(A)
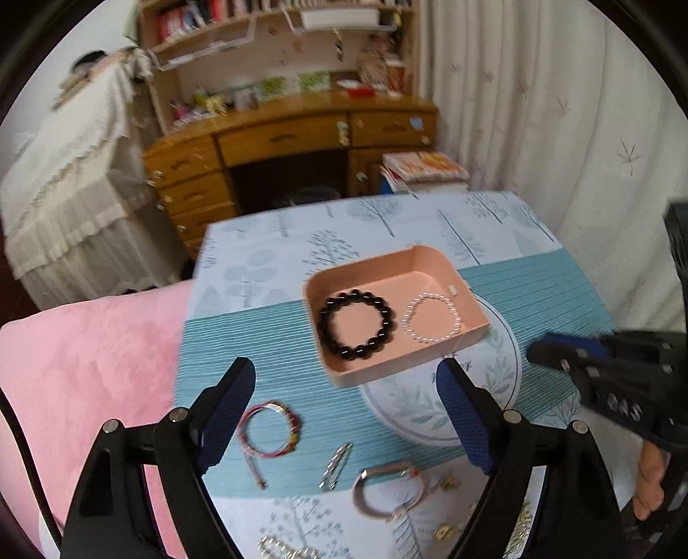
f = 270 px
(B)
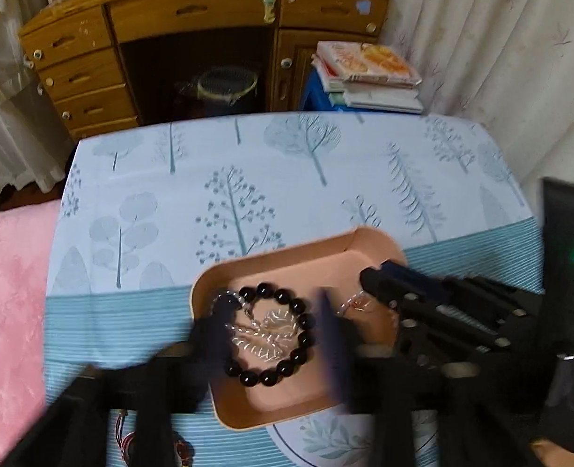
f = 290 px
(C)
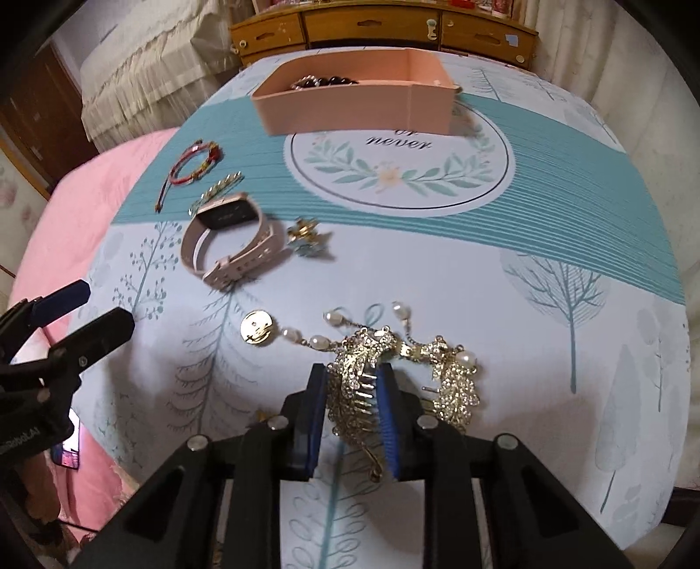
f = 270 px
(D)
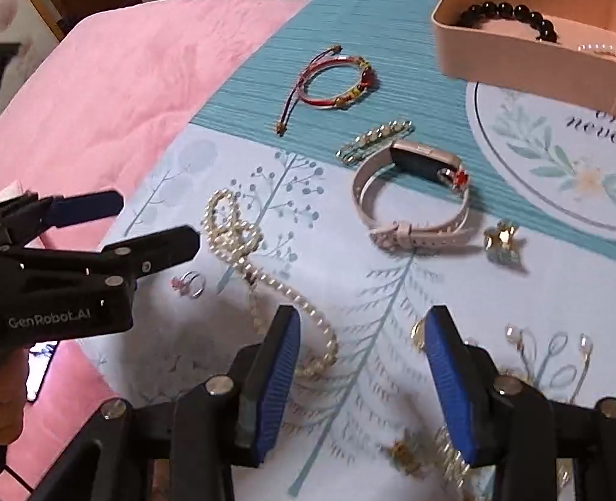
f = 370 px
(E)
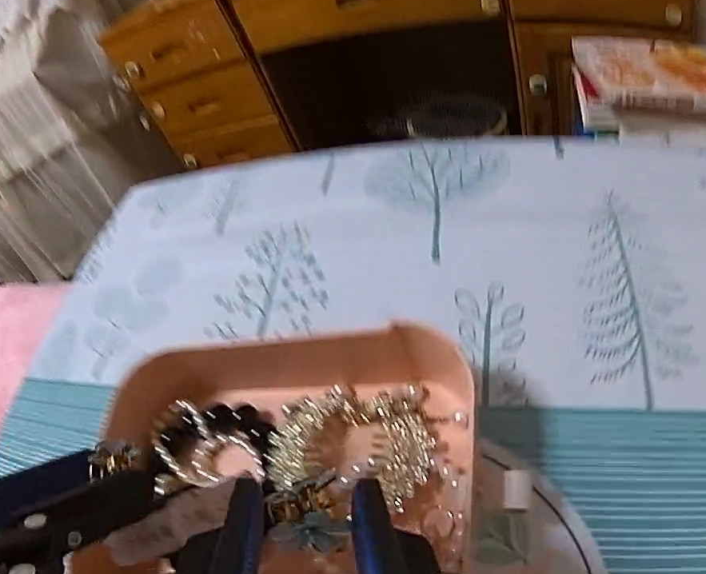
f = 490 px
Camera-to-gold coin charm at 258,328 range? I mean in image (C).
Roughly 0.141 m from the viewpoint.
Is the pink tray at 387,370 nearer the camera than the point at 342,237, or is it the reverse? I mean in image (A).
I'd say the pink tray at 387,370.
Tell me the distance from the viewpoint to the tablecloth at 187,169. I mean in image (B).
It's roughly 0.305 m from the lens.
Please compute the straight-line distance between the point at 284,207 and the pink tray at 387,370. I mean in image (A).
It's about 1.121 m.
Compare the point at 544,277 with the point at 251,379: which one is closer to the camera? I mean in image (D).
The point at 251,379 is in front.
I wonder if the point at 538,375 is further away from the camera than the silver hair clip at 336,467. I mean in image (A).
Yes.
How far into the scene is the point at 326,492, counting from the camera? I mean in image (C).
Looks like 0.110 m.
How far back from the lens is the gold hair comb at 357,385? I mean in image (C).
Around 0.122 m.
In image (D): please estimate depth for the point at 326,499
Roughly 0.153 m from the viewpoint.
